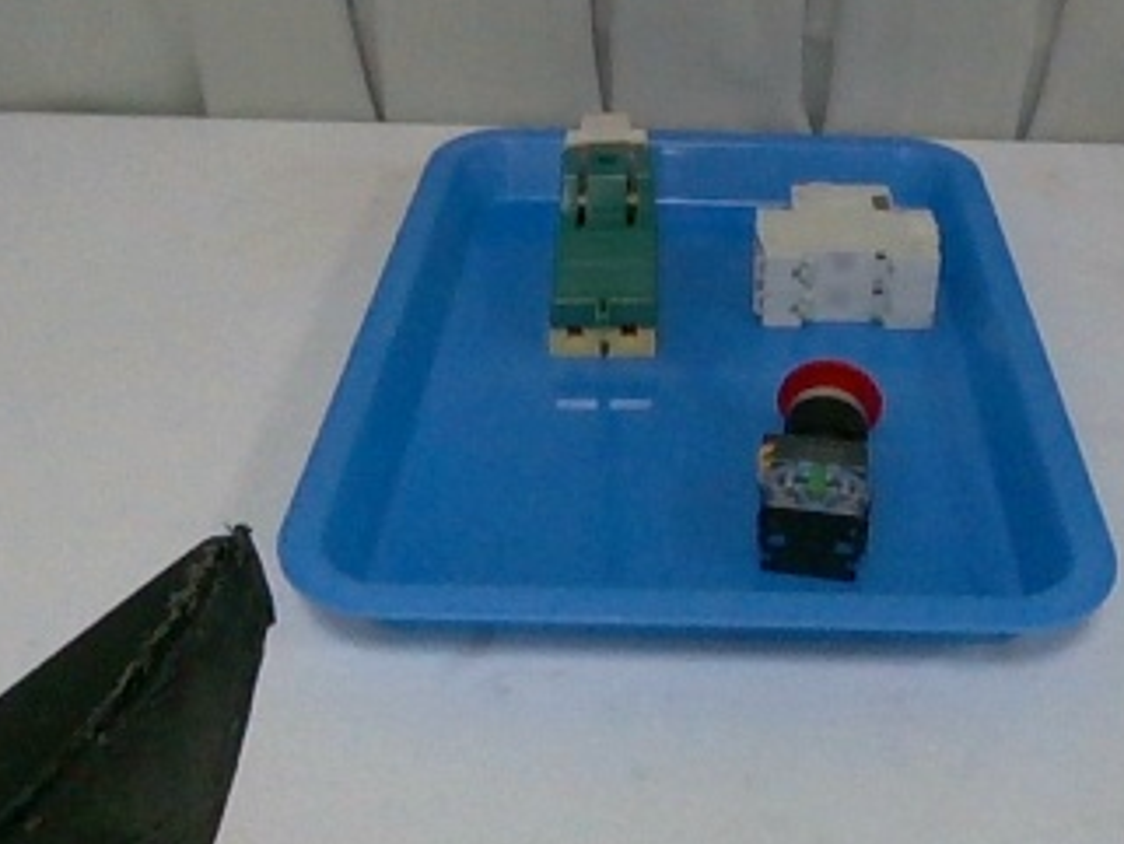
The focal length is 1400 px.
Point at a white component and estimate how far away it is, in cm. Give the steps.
Pixel: (842, 260)
Edge pixels: (754, 255), (940, 255)
Size in the image = 940 − 754 = 186 px
True size ≈ 7.7 cm
Depth = focal length × true size / size in the image = 1400 × 7.7 / 186 = 58.0 cm
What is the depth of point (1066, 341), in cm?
60.2
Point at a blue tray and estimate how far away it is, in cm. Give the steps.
Pixel: (481, 481)
Edge pixels: (344, 377), (1058, 393)
Size in the image = √((1058 − 344)² + (393 − 377)²) = 714 px
True size ≈ 26.2 cm
Depth = focal length × true size / size in the image = 1400 × 26.2 / 714 = 51.4 cm
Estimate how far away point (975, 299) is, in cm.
58.8
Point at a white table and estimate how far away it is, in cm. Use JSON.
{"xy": [22, 341], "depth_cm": 58.8}
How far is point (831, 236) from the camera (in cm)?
58.9
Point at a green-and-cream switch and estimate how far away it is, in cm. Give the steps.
Pixel: (604, 239)
Edge pixels: (558, 238), (656, 238)
Size in the image = 656 − 558 = 98 px
True size ≈ 4.1 cm
Depth = focal length × true size / size in the image = 1400 × 4.1 / 98 = 58.6 cm
